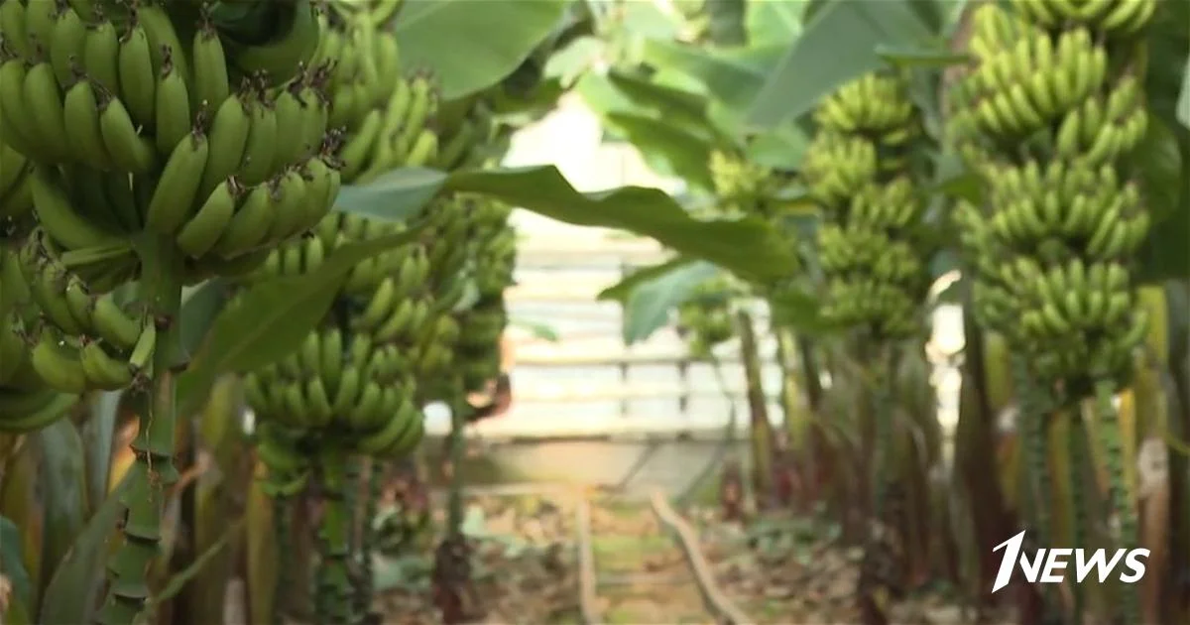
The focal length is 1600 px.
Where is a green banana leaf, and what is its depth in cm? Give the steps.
Location: (606, 212)
Edges: (341, 197), (795, 258)
Apparent span = √((795 - 341)² + (258 - 197)²) = 458 px
Physical span ≈ 105.4 cm
Distance from the camera = focal length × physical span / apparent span = 1600 × 105.4 / 458 = 368.2 cm
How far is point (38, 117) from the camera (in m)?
2.910
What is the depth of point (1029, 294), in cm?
436.1
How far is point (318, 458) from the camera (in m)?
3.941
